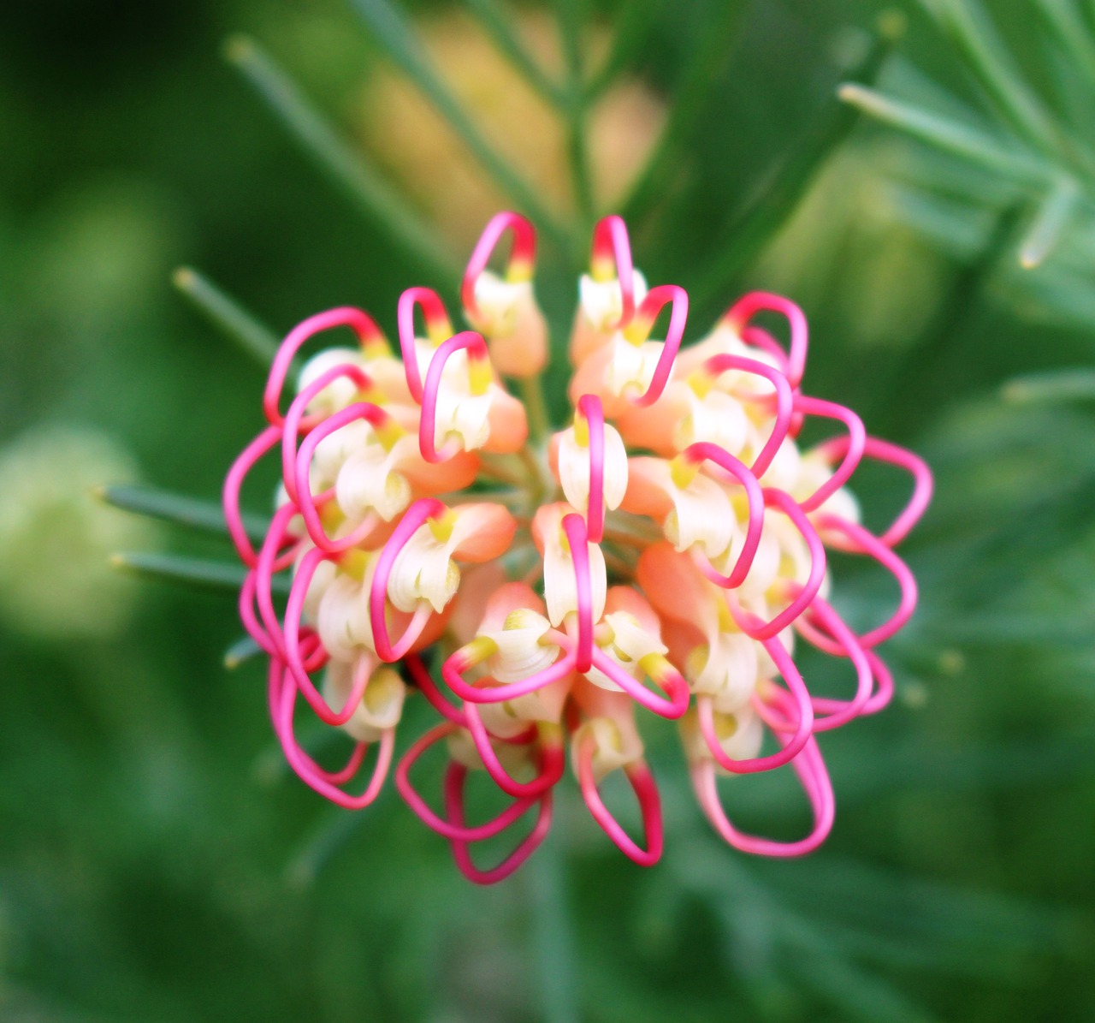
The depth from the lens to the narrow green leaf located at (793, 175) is 12 centimeters.
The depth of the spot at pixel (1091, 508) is 13 centimeters.
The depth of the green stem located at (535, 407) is 12 centimeters.
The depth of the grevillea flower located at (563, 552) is 11 centimeters.
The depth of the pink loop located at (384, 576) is 10 centimeters.
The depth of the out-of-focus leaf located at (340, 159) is 13 centimeters.
